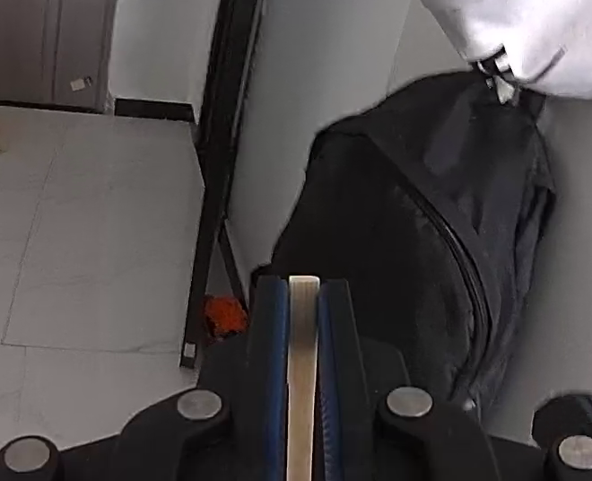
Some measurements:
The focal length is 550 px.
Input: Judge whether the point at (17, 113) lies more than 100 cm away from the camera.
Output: yes
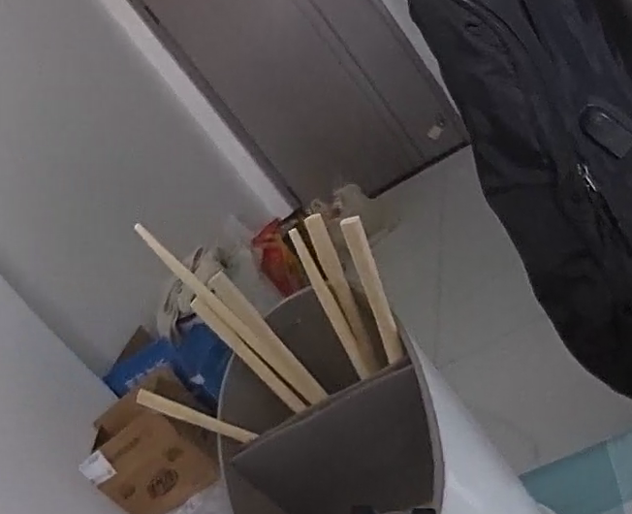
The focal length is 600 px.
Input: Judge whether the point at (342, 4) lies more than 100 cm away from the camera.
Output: yes
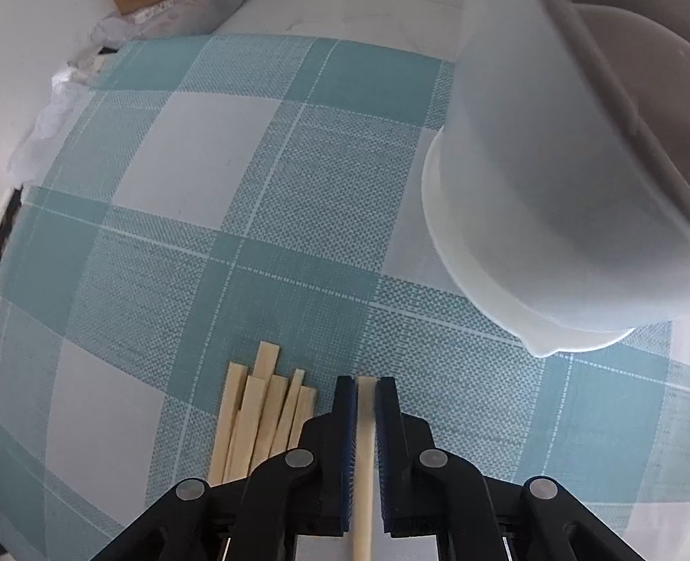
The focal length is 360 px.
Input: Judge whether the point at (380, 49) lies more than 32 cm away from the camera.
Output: no
